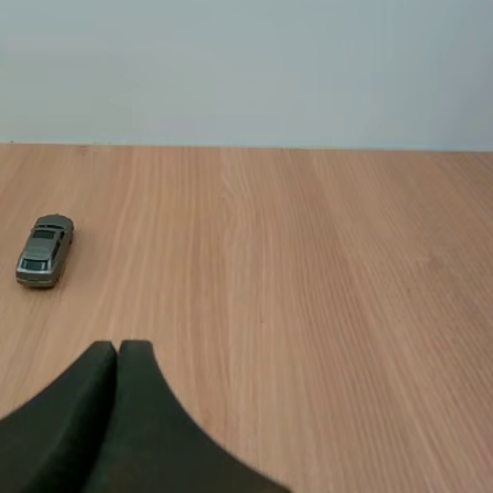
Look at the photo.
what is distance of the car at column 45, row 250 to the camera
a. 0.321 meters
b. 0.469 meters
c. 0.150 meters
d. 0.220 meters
a
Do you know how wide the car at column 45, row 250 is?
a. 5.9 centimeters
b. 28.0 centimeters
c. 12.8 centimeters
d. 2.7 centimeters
d
